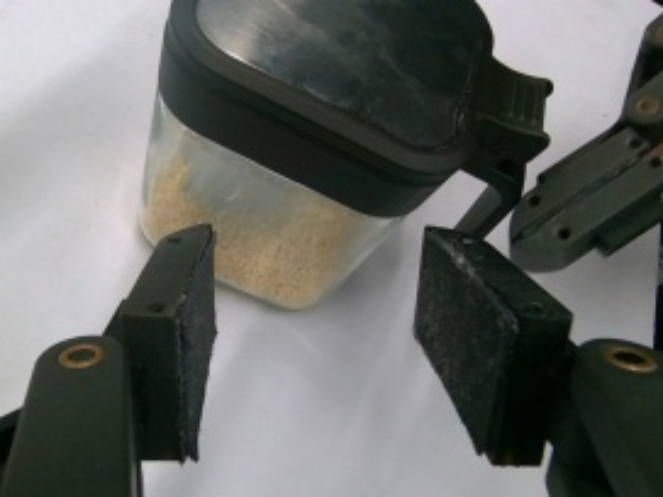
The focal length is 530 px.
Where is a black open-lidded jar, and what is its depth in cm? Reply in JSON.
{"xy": [340, 96], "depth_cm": 11.4}
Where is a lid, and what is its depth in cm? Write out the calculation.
Pixel: (325, 59)
Edge pixels: (162, 92), (471, 92)
Apparent span = 471 - 162 = 309 px
Actual span ≈ 7.3 cm
Depth = focal length × actual span / apparent span = 530 × 7.3 / 309 = 12.5 cm
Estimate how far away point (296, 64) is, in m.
0.11
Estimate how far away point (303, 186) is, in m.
0.13
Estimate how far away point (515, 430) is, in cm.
7.8
